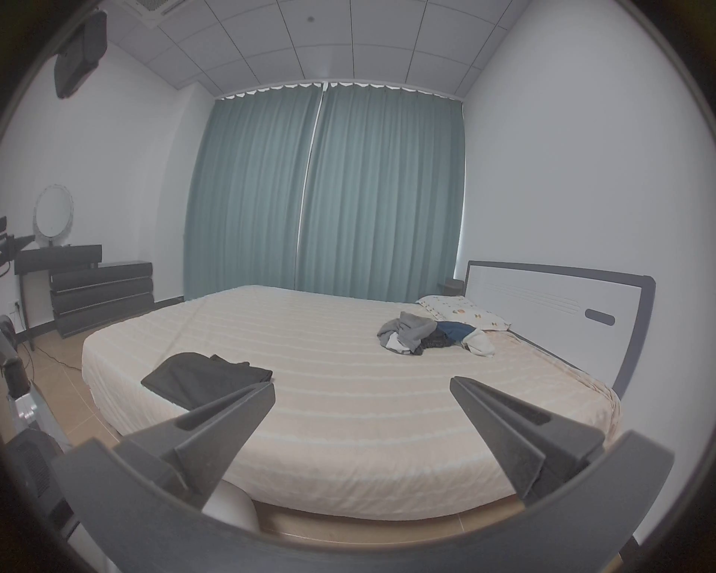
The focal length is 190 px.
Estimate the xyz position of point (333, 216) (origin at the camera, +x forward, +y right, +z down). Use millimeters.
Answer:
(1905, -242, -714)

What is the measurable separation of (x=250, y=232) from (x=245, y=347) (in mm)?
1756

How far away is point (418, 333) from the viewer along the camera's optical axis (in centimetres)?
73.3

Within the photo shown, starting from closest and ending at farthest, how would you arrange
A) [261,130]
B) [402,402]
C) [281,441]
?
[281,441] < [402,402] < [261,130]

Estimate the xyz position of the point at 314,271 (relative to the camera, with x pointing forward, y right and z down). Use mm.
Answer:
(2000, -456, -168)

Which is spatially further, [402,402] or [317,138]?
[317,138]

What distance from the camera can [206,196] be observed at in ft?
6.196

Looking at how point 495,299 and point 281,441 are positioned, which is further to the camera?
point 495,299

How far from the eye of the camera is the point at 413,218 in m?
1.884

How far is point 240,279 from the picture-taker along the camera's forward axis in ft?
6.677

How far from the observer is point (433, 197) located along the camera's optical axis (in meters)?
1.843

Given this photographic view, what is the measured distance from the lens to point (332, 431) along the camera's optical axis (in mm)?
339

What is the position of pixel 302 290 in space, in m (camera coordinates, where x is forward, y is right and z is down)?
(2.030, -0.589, 0.032)

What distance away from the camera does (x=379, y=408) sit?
1.394ft

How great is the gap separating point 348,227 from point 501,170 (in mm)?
1475

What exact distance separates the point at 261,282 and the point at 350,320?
1.432 meters

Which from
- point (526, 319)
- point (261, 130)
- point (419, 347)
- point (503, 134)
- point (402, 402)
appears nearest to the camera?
point (402, 402)

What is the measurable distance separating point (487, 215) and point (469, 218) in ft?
1.025

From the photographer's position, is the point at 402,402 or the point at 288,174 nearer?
the point at 402,402

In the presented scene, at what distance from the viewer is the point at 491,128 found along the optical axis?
3.917 feet

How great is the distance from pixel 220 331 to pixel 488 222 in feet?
6.305

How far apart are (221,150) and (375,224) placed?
7.111 ft

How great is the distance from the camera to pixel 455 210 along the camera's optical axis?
185.4 cm
